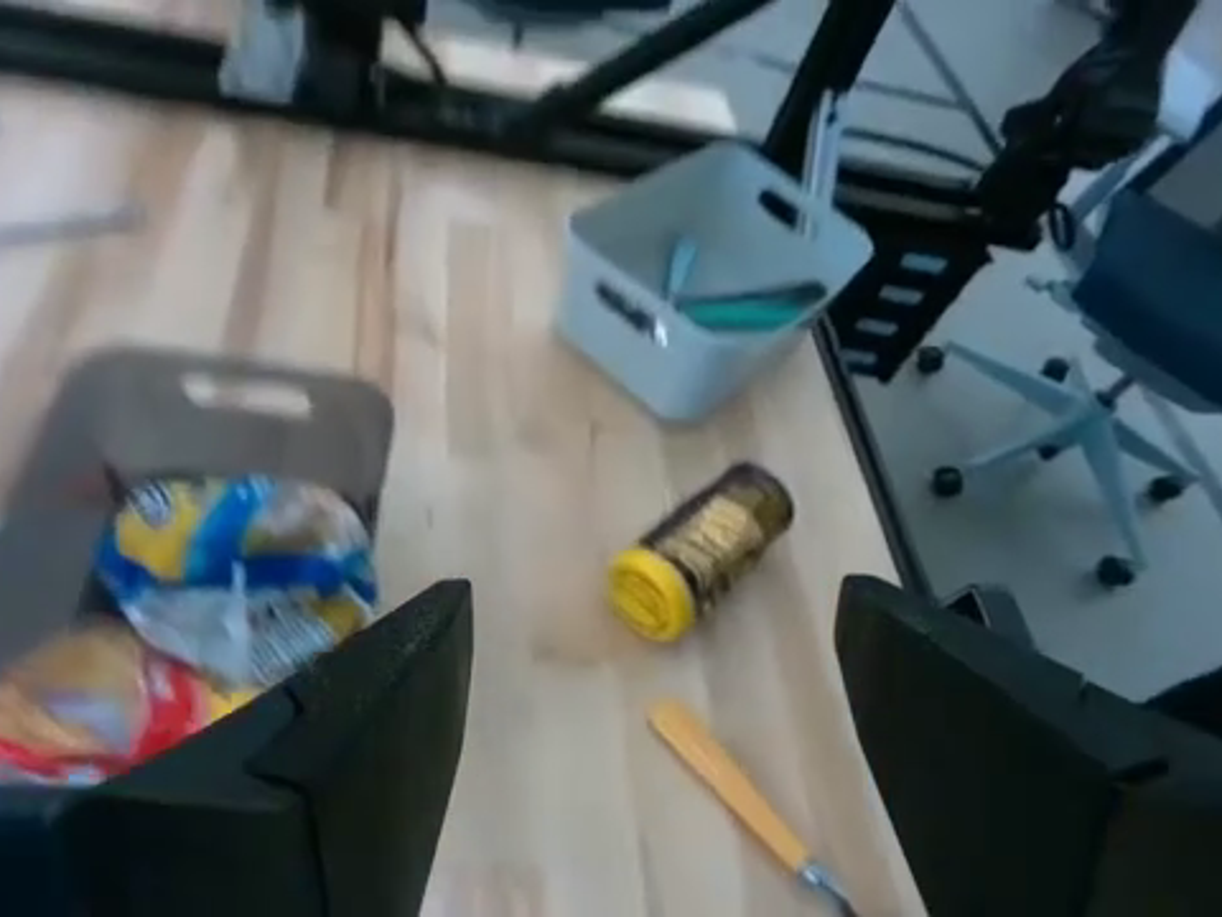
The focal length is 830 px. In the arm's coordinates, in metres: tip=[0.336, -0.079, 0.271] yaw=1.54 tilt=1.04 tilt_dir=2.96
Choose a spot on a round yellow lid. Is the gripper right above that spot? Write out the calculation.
Round yellow lid: pixel (655, 602)
Where the gripper would land: below the picture
Offset right in the picture ≈ 0.087 m
Offset up in the picture ≈ 0.149 m
Picture right, in the arm's axes = (cos(yaw), sin(yaw)) = (cos(1.54), sin(1.54)) = (0.031, 1.000)
Picture up, in the arm's axes = (-sin(yaw), cos(yaw)) = (-1.000, 0.031)
Move = offset right × picture right + offset up × picture up = 0.087 × (0.031, 1.000) + 0.149 × (-1.000, 0.031) = (-0.146, 0.092) m
New position = tip + move = (0.336, -0.079) + (-0.146, 0.092) = (0.190, 0.013) m
Distance to move = √((-0.146)² + 0.092²) = 0.173 m
Lined up (within 0.02 m)? 0.173 ≥ 0.02, so no
